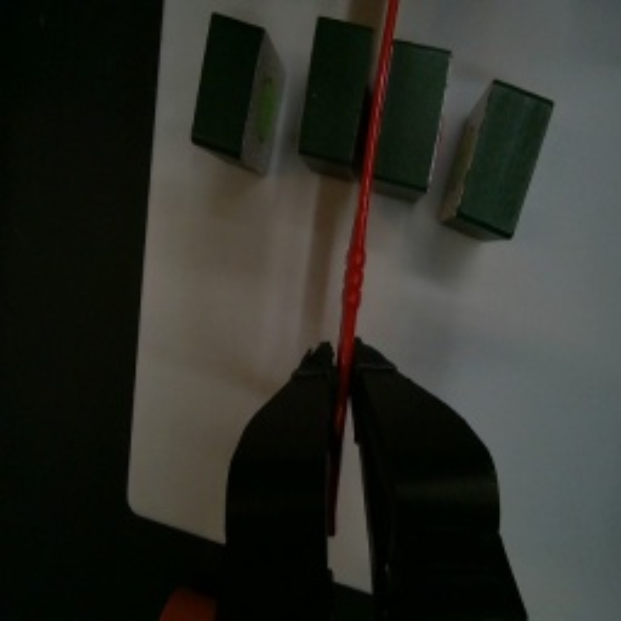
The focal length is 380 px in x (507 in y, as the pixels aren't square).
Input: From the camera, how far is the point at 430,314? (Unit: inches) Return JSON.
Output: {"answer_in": 6.7}
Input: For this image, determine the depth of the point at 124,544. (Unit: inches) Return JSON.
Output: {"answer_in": 8.0}
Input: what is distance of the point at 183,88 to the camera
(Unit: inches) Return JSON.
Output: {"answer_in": 6.9}
